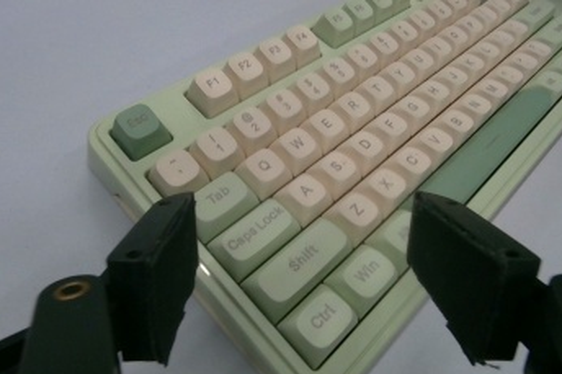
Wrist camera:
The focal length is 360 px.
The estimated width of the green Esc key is 1.9 cm.
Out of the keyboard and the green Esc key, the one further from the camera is the keyboard.
